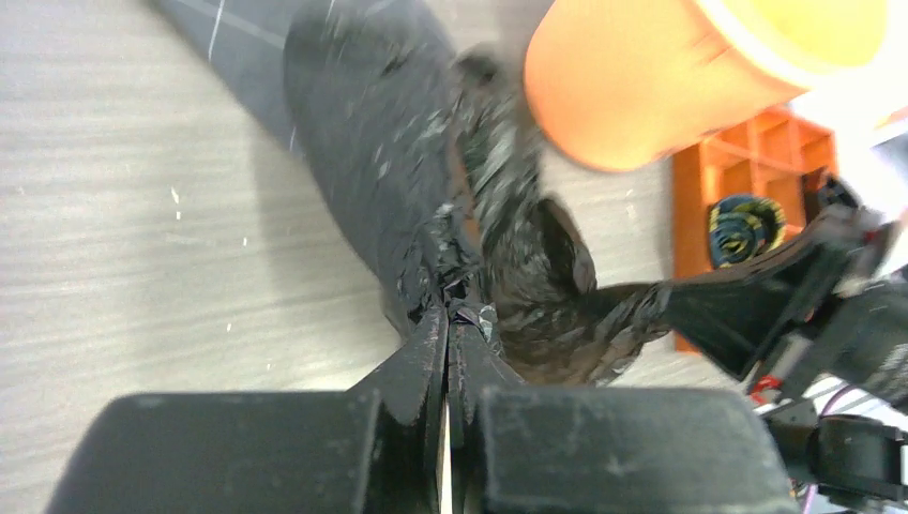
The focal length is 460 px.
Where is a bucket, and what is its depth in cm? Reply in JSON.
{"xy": [651, 72], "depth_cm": 37.8}
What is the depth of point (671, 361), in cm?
53.8
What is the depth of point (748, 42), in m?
0.32
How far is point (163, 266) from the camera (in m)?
0.37
